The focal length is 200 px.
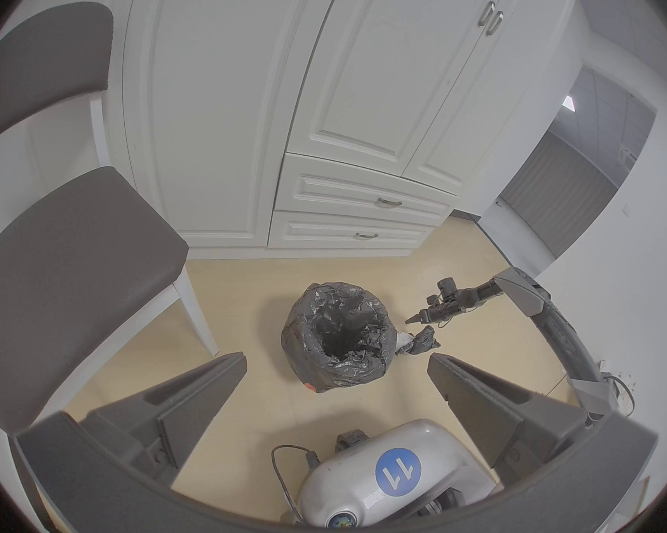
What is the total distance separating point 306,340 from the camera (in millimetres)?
400

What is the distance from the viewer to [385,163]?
1.885 feet

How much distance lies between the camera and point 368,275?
0.93 meters

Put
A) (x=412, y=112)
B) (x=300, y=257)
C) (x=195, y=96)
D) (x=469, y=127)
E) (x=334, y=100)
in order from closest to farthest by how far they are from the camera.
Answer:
1. (x=195, y=96)
2. (x=334, y=100)
3. (x=412, y=112)
4. (x=469, y=127)
5. (x=300, y=257)

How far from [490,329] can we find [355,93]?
52.73 inches

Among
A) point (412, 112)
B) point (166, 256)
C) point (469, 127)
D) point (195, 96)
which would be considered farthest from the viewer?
point (469, 127)

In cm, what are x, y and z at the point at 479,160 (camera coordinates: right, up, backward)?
(60.7, 43.5, -65.4)

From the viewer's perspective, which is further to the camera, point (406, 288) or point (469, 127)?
point (406, 288)

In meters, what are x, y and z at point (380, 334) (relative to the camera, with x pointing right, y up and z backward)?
(0.113, -0.166, -0.473)

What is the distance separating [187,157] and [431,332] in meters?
0.93

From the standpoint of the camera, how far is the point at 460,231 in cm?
174.1

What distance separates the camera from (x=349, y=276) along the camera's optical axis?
2.911 ft

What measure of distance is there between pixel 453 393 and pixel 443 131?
732 mm

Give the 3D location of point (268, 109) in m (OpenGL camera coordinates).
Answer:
(-0.148, 0.351, -0.364)

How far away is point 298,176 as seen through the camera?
523 millimetres

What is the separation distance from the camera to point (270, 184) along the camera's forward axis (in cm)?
52.4

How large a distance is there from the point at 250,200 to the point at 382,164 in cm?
41.8

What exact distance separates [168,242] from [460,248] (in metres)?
1.81

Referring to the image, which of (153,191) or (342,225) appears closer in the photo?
(153,191)

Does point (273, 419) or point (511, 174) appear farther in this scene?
point (511, 174)

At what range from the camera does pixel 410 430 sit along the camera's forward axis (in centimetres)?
34.5

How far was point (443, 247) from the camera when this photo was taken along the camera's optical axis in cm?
138.2

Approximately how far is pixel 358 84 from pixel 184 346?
0.84 m
